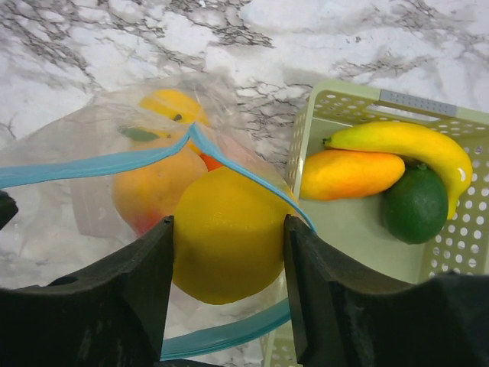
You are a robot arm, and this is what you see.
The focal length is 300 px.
Question: quick one: does the basket near x=338, y=105 move right or left to get to the bag near x=80, y=212?
Answer: left

Question: In relation to the bag near x=80, y=212, is the lemon near x=228, y=229 right or left in the image?
Answer: right

Question: Ignoring left and right, is the lemon near x=228, y=229 up or down from the basket near x=338, y=105 in the picture?
Answer: down

Question: in this photo, which way does the banana near x=413, y=141 have to slide to end up at the basket near x=338, y=105: right or left?
Answer: left

